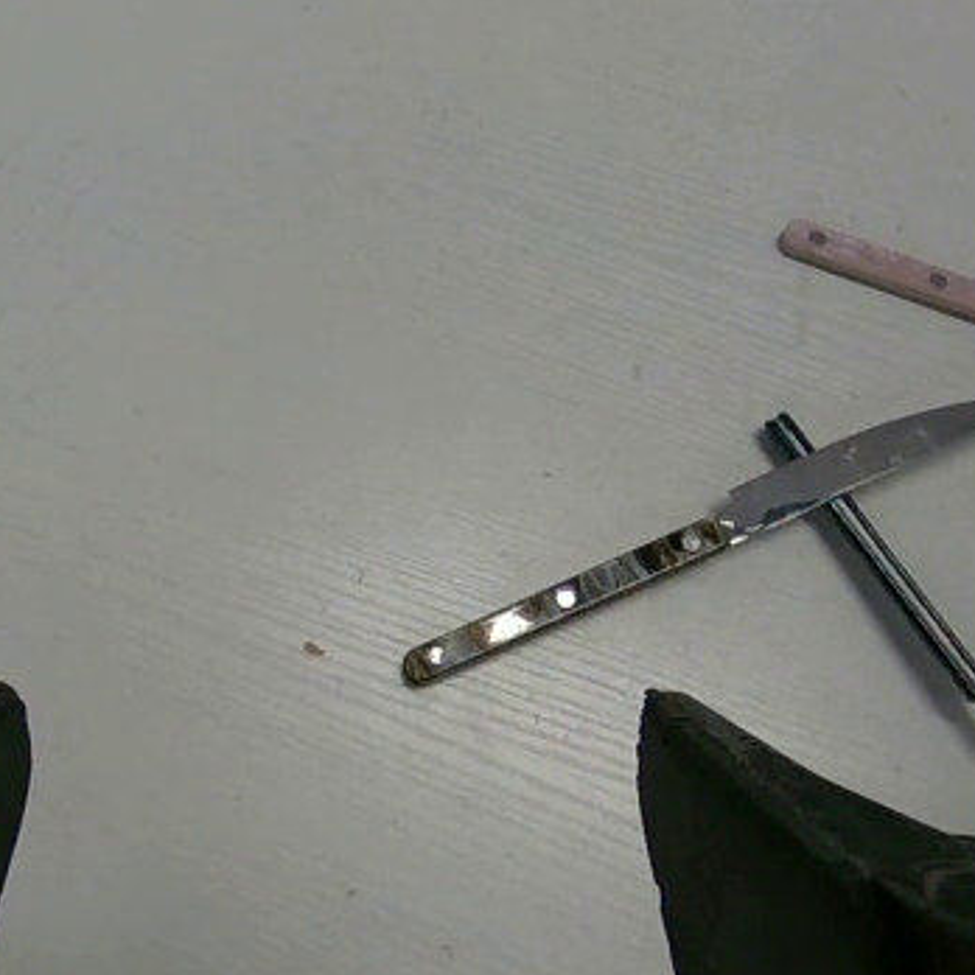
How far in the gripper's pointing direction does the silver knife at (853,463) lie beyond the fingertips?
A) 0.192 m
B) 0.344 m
A) 0.192 m
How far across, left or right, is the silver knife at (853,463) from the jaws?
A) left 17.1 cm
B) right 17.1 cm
B) right 17.1 cm
